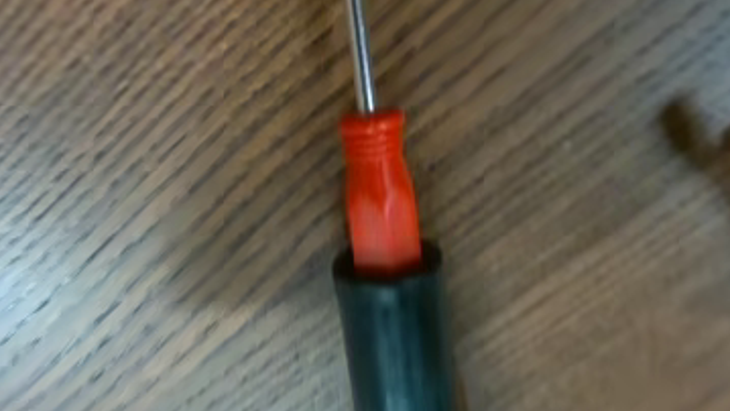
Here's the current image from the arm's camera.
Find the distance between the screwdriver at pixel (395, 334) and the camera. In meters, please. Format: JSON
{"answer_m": 0.105}
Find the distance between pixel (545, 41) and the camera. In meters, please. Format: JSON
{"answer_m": 0.107}
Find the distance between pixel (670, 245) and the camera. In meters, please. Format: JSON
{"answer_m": 0.119}
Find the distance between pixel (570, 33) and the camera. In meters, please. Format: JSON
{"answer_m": 0.106}
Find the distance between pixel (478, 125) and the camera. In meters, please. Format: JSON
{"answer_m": 0.111}
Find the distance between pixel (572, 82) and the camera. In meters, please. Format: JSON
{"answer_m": 0.109}
